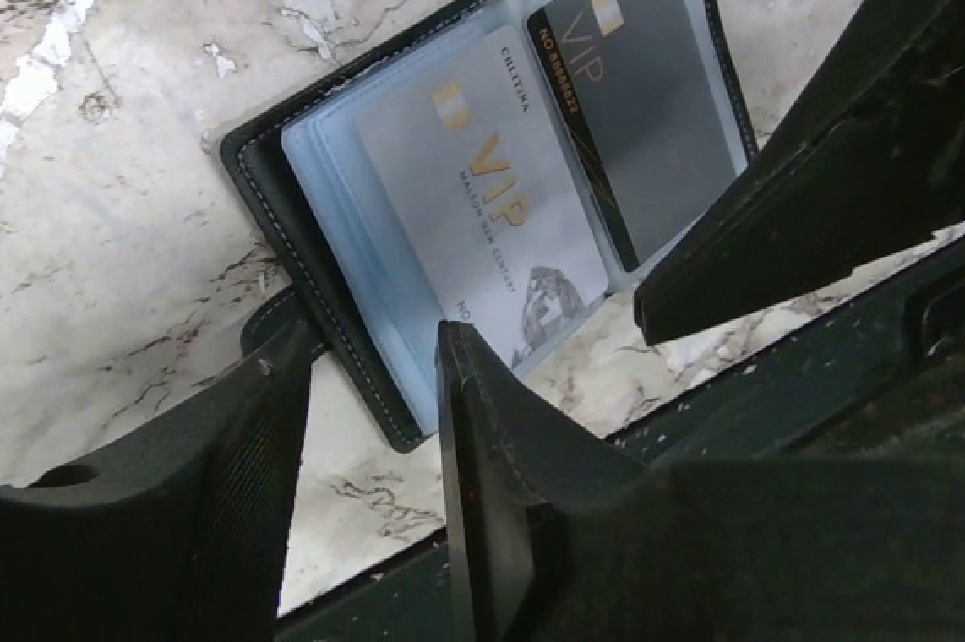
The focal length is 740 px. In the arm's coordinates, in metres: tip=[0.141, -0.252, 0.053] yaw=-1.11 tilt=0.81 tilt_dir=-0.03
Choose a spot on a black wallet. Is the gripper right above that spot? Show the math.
Black wallet: pixel (315, 299)
Spot straight below the gripper: (306, 293)
Offset right in the image ~ 0.003 m
Offset up in the image ~ -0.001 m
Image right, in the arm's axes = (cos(yaw), sin(yaw)) = (cos(-1.11), sin(-1.11)) = (0.445, -0.896)
Image up, in the arm's axes = (-sin(yaw), cos(yaw)) = (0.896, 0.445)
Move = offset right * image right + offset up * image up = 0.003 * (0.445, -0.896) + (-0.001) * (0.896, 0.445) = (0.000, -0.003) m
New position = tip + move = (0.141, -0.252) + (0.000, -0.003) = (0.141, -0.255) m
Length of the move = sqrt(0.000**2 + (-0.003)**2) = 0.003 m
Lined up (within 0.02 m)? 0.003 < 0.02, so yes
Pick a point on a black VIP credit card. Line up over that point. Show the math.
Black VIP credit card: pixel (614, 34)
Spot straight below the gripper: (306, 293)
Offset right in the image ~ 0.091 m
Offset up in the image ~ 0.066 m
Image right, in the arm's axes = (cos(yaw), sin(yaw)) = (cos(-1.11), sin(-1.11)) = (0.445, -0.896)
Image up, in the arm's axes = (-sin(yaw), cos(yaw)) = (0.896, 0.445)
Move = offset right * image right + offset up * image up = 0.091 * (0.445, -0.896) + 0.066 * (0.896, 0.445) = (0.100, -0.052) m
New position = tip + move = (0.141, -0.252) + (0.100, -0.052) = (0.241, -0.304) m
Length of the move = sqrt(0.100**2 + (-0.052)**2) = 0.113 m
Lined up to begin with (within 0.02 m)? 0.113 >= 0.02, so no
